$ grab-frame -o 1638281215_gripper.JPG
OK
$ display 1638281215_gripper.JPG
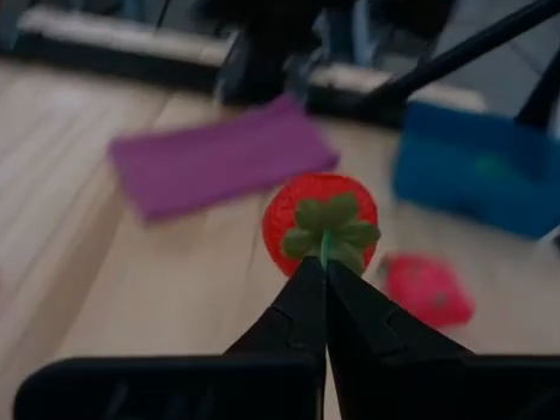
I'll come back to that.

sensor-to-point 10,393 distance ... 23.0 centimeters
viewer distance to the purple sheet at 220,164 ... 40.8 centimeters
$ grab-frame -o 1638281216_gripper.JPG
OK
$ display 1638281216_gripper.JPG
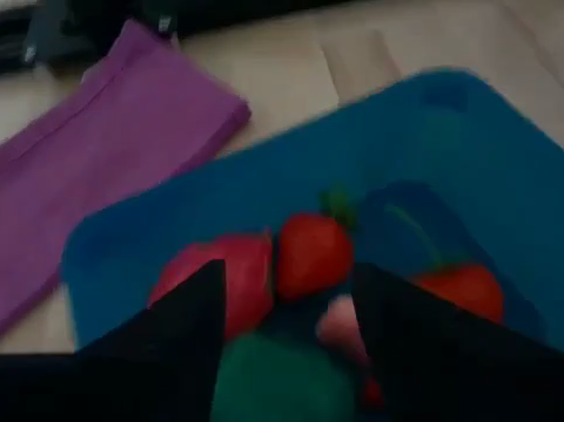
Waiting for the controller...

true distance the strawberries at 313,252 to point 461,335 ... 9.6 centimeters
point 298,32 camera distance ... 29.4 centimeters
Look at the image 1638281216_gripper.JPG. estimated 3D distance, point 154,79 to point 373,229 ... 18.3 centimeters
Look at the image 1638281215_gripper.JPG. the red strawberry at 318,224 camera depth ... 12.7 centimeters
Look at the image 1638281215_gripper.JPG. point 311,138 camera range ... 45.9 centimeters
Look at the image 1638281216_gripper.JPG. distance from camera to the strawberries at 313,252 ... 16.1 centimeters
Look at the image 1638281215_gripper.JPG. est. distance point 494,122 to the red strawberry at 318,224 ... 42.9 centimeters
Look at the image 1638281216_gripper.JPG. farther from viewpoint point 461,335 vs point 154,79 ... point 154,79
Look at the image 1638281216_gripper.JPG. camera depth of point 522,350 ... 6.1 centimeters
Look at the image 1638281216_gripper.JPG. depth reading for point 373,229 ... 19.2 centimeters
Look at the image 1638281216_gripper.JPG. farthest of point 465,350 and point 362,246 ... point 362,246
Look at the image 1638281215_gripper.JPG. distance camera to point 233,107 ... 50.6 centimeters
